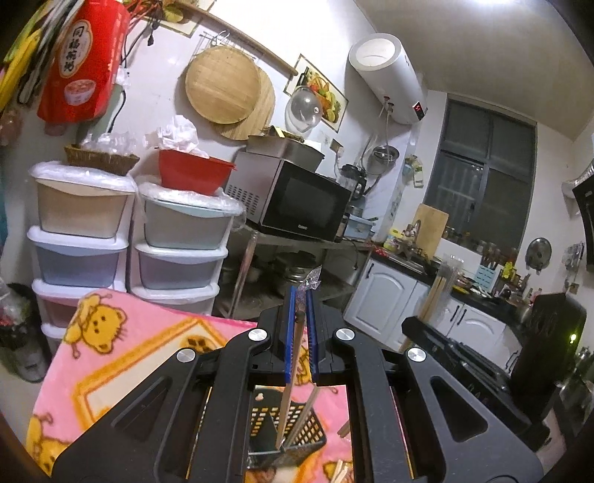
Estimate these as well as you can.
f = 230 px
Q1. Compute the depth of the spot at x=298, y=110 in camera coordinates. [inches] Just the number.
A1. 44.3

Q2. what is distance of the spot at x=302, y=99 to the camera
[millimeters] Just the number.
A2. 1116

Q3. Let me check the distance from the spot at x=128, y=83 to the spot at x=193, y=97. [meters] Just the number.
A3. 0.290

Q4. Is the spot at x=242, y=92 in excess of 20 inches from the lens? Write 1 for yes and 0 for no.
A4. 1

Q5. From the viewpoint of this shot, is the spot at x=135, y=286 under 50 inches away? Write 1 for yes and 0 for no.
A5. 1

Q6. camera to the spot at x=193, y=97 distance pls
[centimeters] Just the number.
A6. 72.3

